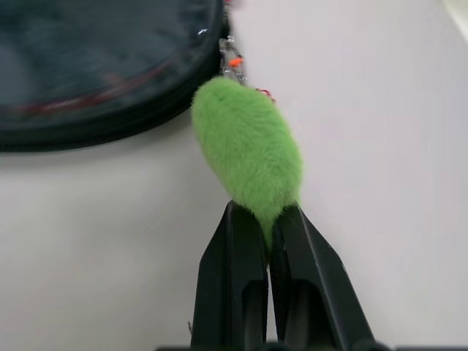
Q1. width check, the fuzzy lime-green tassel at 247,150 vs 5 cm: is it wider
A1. no

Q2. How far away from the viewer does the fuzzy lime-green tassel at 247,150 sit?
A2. 8.0 cm

